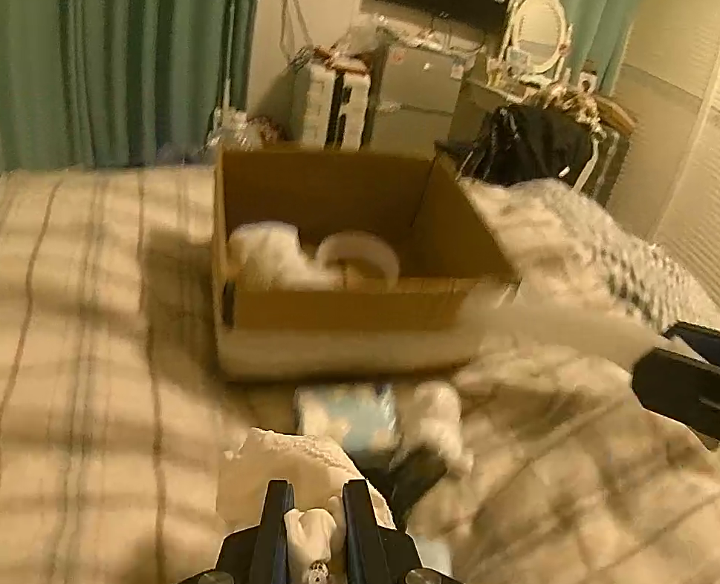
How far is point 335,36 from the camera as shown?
1882 mm

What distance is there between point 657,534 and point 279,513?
232 millimetres

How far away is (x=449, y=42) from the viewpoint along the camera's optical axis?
2100 millimetres

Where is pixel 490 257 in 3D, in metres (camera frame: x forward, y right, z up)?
(0.340, 0.099, 0.028)

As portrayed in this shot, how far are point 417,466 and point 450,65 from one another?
77.45 inches

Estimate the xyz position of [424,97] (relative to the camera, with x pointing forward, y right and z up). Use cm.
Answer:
(189.0, 29.6, 87.3)

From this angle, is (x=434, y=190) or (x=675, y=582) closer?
(x=675, y=582)

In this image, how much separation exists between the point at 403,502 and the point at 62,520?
202 mm

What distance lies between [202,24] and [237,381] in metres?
1.799

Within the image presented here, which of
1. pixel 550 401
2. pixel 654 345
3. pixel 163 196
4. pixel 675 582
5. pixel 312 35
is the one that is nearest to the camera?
pixel 654 345

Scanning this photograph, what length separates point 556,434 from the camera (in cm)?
28.2

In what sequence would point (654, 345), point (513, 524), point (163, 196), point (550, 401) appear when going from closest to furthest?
point (654, 345) → point (513, 524) → point (550, 401) → point (163, 196)

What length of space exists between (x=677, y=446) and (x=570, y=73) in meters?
2.892

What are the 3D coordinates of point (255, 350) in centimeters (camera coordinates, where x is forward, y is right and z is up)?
(28.5, -6.6, -3.7)

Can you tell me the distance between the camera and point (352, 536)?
0.286 feet

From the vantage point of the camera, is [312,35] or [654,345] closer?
[654,345]

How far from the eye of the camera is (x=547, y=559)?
21.5cm

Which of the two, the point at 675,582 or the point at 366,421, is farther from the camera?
the point at 366,421

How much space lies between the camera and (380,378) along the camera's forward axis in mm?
336

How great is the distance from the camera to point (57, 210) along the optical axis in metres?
0.323

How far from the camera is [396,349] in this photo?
320mm

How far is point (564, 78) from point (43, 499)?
307.2cm

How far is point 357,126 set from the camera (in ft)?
5.975
